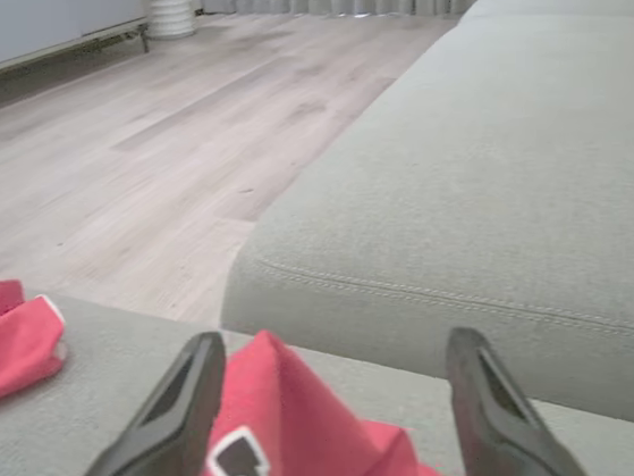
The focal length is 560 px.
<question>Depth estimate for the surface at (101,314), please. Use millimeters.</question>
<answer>Roughly 387 mm.</answer>
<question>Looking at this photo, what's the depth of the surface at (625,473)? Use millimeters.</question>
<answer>Roughly 239 mm.</answer>
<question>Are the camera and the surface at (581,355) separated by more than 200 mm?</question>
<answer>Yep.</answer>
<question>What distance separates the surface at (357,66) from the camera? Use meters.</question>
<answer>Roughly 2.477 m.</answer>
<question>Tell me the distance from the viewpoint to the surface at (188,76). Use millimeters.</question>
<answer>Roughly 2522 mm.</answer>
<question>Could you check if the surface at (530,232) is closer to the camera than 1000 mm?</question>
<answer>Yep.</answer>
